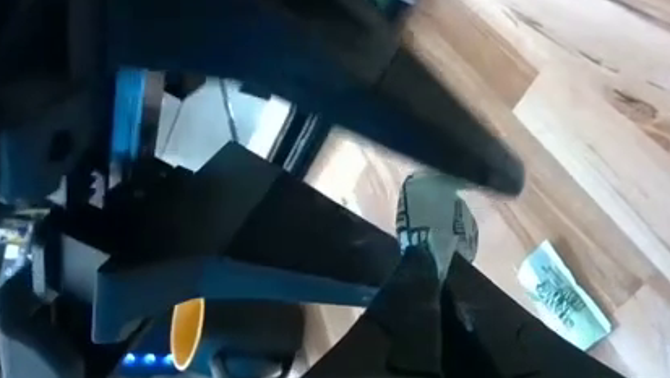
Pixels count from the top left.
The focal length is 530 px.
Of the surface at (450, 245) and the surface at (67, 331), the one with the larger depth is the surface at (67, 331).
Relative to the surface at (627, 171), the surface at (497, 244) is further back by 3 inches.
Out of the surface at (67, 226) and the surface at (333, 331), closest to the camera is the surface at (67, 226).
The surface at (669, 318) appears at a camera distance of 9 inches.
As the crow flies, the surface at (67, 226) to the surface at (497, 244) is 10 inches.
